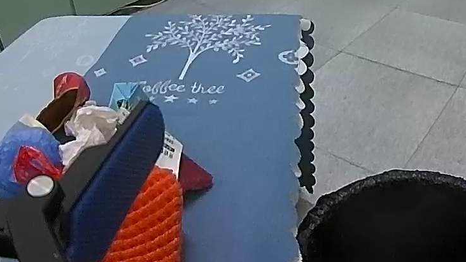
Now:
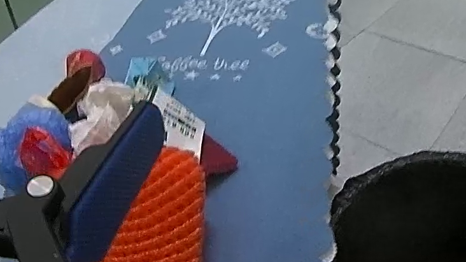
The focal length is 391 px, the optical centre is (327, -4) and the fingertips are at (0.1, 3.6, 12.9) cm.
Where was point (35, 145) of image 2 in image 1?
[29, 162]
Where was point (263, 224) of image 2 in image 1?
[235, 235]
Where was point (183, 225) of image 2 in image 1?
[162, 235]
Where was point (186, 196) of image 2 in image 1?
[165, 209]
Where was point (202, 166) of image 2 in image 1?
[180, 182]
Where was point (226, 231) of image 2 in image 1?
[202, 242]
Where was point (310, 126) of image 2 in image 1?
[281, 147]
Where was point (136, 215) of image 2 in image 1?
[123, 225]
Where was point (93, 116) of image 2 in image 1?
[82, 137]
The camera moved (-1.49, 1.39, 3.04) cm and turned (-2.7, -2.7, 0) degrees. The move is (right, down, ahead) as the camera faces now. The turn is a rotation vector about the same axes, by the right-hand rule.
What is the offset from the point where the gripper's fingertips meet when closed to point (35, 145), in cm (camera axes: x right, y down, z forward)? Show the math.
Same point in image 1: (29, 162)
Lens distortion: too large to triangulate
Depth by eye ~ 23.0 cm
Right of the camera ~ -23.3 cm
Down from the camera ~ 11.9 cm
Offset = (right, down, depth) - fingertips = (-23.3, 11.9, 23.0) - (0.1, 3.6, 12.9) = (-23.4, 8.3, 10.1) cm
Would the fingertips close on that exact spot? no
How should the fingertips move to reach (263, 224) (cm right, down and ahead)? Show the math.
Same point in image 1: (235, 235)
Lens distortion: too large to triangulate
Depth by eye ~ 26.3 cm
Right of the camera ~ -5.0 cm
Down from the camera ~ 17.6 cm
Offset = (right, down, depth) - fingertips = (-5.0, 17.6, 26.3) - (0.1, 3.6, 12.9) = (-5.1, 14.0, 13.4) cm
Would the fingertips close on that exact spot? no
